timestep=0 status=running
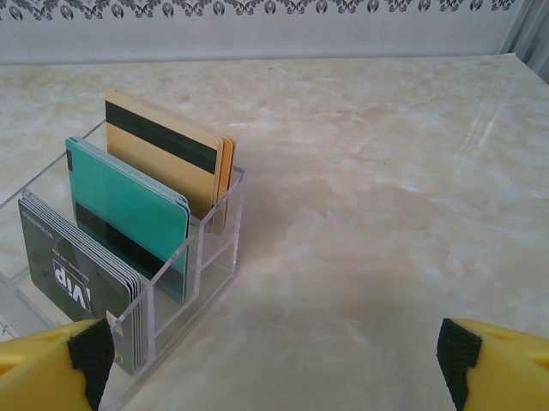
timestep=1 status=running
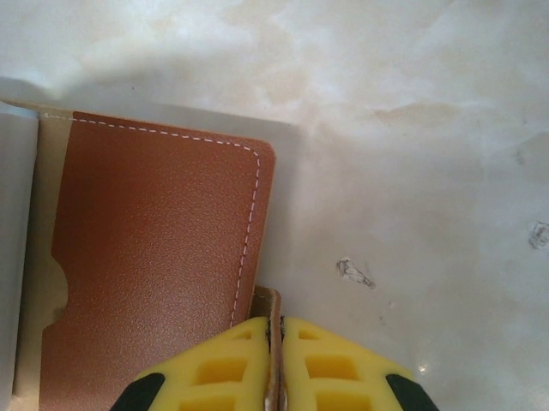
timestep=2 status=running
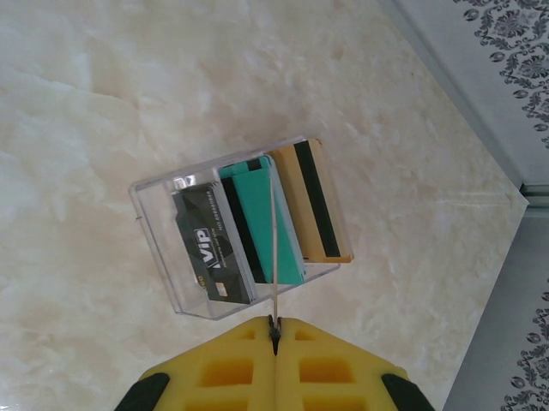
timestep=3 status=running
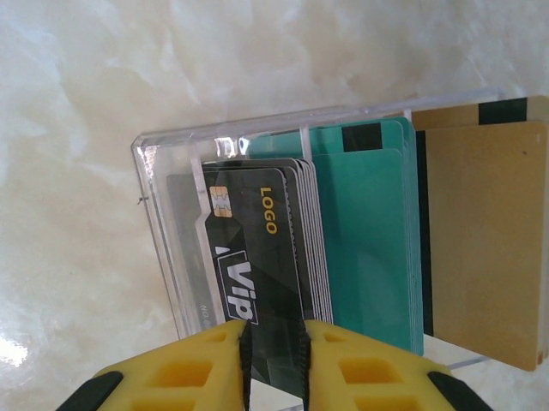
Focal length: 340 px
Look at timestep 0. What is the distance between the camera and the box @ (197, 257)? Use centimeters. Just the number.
15.8
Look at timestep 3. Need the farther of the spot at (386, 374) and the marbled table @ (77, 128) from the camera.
marbled table @ (77, 128)
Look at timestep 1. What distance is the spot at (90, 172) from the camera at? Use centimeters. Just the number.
10.1
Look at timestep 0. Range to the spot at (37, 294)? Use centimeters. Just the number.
19.2
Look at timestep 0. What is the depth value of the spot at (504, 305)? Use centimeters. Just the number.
18.2
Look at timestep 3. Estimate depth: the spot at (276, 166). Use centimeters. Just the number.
10.2
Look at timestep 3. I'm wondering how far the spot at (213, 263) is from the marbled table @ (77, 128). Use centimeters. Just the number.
7.1
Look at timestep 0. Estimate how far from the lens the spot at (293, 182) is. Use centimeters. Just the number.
25.0
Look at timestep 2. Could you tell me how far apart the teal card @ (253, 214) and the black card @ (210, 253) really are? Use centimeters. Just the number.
4.2
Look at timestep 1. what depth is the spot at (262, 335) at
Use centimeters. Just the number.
8.0
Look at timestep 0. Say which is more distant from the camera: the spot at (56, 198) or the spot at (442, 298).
spot at (56, 198)
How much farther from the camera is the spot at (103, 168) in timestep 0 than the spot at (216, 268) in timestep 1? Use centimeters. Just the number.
6.8
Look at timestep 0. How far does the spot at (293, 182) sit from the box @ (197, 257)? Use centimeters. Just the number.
11.3
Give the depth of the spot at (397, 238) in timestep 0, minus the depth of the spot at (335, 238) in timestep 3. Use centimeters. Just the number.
9.6
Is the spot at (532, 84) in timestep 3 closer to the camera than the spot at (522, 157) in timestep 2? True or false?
true
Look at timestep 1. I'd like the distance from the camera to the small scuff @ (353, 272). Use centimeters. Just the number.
9.6
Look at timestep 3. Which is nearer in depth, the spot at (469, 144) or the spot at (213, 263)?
spot at (469, 144)
